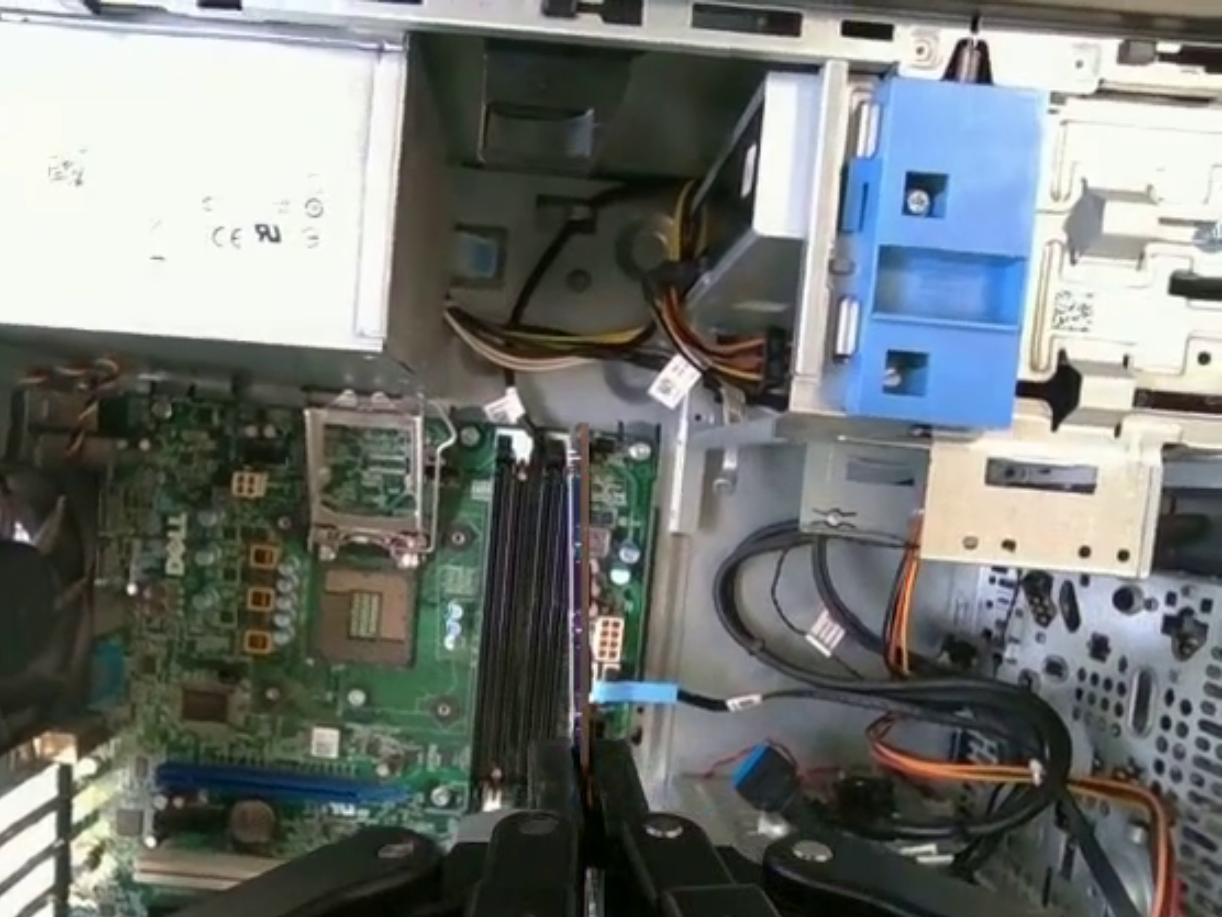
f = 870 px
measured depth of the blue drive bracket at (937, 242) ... 0.21 m.
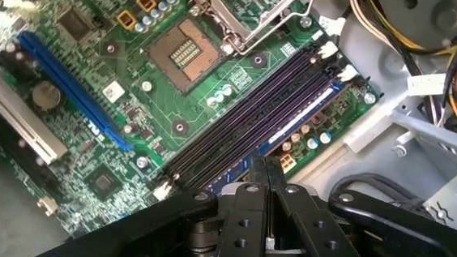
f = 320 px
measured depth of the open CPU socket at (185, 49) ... 0.23 m.
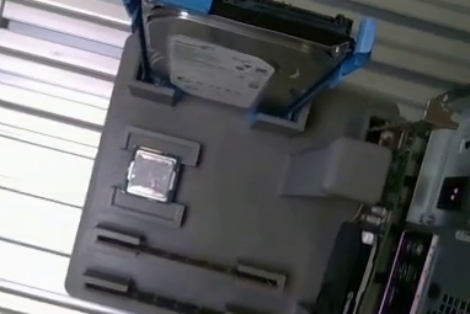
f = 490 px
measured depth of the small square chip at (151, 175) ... 0.36 m.
